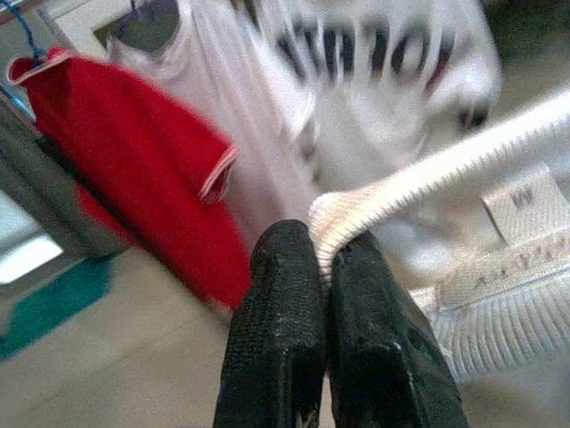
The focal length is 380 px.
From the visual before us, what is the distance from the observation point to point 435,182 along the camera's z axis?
3.03 inches

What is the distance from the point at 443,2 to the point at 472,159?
0.61 meters

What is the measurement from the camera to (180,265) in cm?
79.1

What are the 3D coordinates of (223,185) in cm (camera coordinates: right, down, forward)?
(-9.8, -4.5, 61.0)

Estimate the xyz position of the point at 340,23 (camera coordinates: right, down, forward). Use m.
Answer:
(0.097, -0.331, 0.666)

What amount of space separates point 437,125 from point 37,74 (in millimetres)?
662

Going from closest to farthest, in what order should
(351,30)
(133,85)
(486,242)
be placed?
(486,242) → (133,85) → (351,30)

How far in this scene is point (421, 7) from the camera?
23.14 inches

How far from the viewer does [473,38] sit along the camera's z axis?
57.8 centimetres

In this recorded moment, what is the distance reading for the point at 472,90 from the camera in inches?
23.91

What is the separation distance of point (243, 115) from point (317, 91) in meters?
0.22

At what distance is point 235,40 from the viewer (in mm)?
530

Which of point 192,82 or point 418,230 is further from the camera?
point 192,82

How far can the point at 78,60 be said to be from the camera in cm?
51.9

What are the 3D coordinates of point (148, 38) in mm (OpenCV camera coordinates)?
(-211, -271, 590)

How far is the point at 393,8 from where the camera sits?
0.61 metres

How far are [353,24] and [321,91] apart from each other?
5.66 inches

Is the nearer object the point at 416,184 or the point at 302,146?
the point at 416,184

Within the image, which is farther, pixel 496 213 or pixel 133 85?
pixel 133 85

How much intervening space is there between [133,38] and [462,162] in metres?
0.65

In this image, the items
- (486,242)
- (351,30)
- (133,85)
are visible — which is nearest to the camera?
(486,242)

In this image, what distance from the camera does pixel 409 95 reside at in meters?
0.70
